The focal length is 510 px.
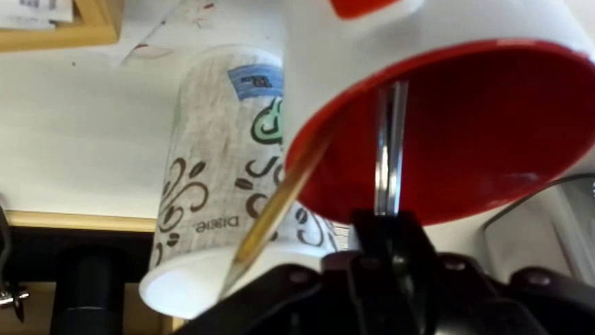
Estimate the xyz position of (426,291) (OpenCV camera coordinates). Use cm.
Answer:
(3.2, 3.1, 12.5)

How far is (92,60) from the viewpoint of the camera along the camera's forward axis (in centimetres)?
24.3

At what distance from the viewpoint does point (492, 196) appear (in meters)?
0.17

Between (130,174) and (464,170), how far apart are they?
222 millimetres

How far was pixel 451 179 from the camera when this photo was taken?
184 mm

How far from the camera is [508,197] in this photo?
6.78 inches

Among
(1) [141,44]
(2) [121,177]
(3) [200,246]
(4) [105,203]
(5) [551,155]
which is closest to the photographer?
(5) [551,155]

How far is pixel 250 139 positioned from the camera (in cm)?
20.8

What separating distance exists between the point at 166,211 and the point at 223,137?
3.8 cm

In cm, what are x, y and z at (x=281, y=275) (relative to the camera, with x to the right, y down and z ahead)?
(-0.4, 2.5, 11.8)

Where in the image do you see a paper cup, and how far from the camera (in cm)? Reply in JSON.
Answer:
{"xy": [230, 180], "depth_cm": 19.5}

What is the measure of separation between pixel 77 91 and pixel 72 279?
0.578 feet

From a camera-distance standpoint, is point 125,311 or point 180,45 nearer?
point 180,45

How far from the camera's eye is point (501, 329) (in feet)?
0.31

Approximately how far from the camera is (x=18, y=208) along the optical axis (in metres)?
0.35

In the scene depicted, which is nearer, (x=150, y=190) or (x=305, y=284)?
(x=305, y=284)

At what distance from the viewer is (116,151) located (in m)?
0.30

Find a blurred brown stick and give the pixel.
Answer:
[275, 211]

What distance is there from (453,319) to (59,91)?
0.748 ft
